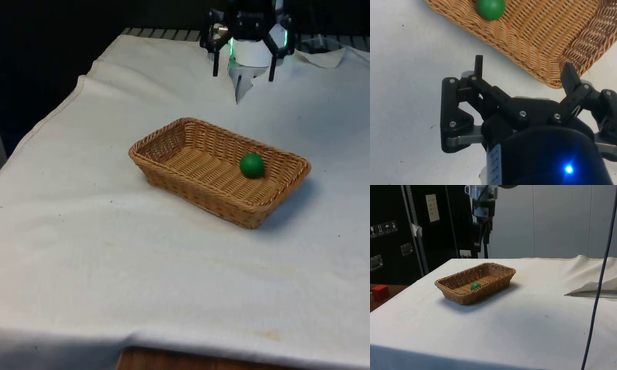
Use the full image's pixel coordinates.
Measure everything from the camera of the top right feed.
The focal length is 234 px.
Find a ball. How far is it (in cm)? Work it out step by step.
Position in the image: (490, 7)
Edge pixels: (476, 10), (504, 10)
Size in the image = 504 - 476 = 28 px
Actual size ≈ 4.3 cm
Depth = focal length · actual size / size in the image = 234 · 4.3 / 28 = 35.9 cm
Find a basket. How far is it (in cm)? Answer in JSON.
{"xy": [543, 34], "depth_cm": 41.4}
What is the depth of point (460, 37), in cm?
41.5
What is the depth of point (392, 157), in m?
0.551
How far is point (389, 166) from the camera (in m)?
0.564
